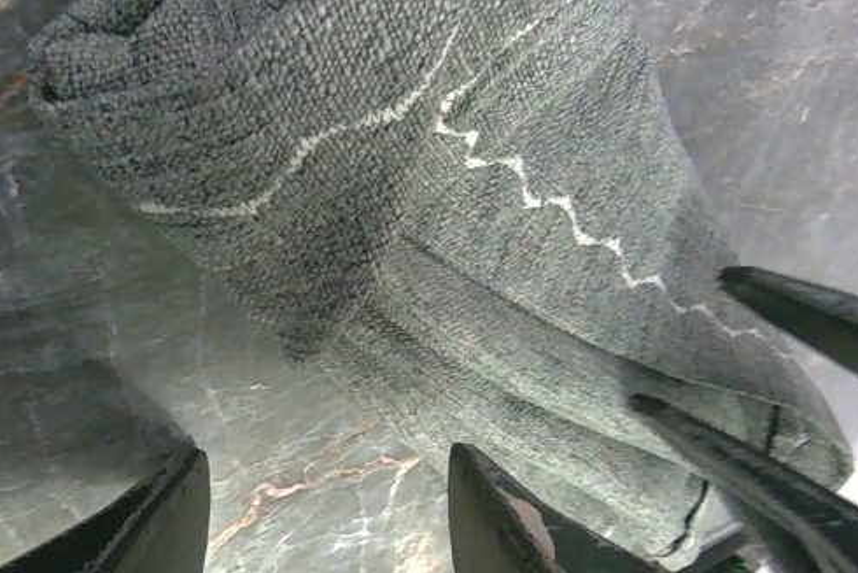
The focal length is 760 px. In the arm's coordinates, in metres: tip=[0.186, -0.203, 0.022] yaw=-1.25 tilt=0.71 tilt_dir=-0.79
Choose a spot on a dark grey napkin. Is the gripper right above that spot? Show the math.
Dark grey napkin: at (368, 113)
Going straight down, the gripper lands at: (274, 419)
Gap right in the image: about -0.005 m (as if seen from straight overhead; perspective puts the point's pixel right of the landing spot)
Gap up in the image: about 0.072 m
Image right, in the arm's axes = (cos(yaw), sin(yaw)) = (cos(-1.25), sin(-1.25)) = (0.315, -0.949)
Image up, in the arm's axes = (-sin(yaw), cos(yaw)) = (0.949, 0.315)
Move = gap right * image right + gap up * image up = -0.005 * (0.315, -0.949) + 0.072 * (0.949, 0.315) = (0.067, 0.027) m
Goal = tip + move = (0.186, -0.203) + (0.067, 0.027) = (0.253, -0.176) m
Distance to move = sqrt(0.067^2 + 0.027^2) = 0.072 m
Lined up (within 0.02 m)? 0.072 >= 0.02, so no
